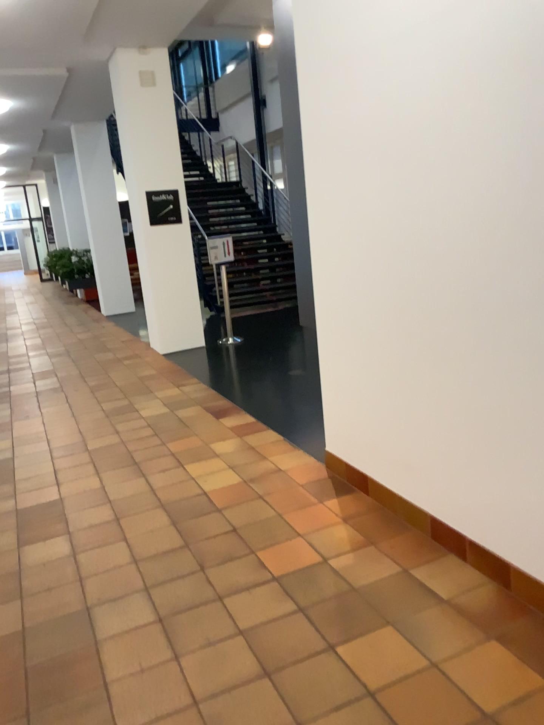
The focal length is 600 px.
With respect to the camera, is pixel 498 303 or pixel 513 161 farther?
pixel 498 303

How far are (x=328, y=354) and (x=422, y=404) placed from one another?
0.82m

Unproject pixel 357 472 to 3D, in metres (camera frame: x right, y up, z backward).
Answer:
(0.49, -0.67, -3.38)

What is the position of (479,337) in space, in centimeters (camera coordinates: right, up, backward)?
(78, 7, -225)

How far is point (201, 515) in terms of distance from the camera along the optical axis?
10.6ft

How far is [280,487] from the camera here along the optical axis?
137 inches

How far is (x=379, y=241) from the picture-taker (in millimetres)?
2723

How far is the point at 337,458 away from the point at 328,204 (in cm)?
146

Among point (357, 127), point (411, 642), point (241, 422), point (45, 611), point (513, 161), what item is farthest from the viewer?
point (241, 422)

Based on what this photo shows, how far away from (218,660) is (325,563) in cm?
70

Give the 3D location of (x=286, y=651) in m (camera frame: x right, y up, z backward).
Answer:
(0.06, -1.06, -2.13)

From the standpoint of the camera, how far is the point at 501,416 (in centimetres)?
221

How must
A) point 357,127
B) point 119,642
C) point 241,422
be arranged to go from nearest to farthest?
point 119,642 → point 357,127 → point 241,422

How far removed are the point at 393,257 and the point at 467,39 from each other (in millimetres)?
898

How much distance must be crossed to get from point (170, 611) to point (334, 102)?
94.9 inches

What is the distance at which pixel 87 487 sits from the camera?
12.3 feet

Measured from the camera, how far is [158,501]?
3.45 m

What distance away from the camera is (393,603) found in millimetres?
2336

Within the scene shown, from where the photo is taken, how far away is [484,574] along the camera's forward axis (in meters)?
2.42

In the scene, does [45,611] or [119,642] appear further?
[45,611]

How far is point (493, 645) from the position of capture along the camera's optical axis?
205cm

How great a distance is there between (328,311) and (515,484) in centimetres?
142
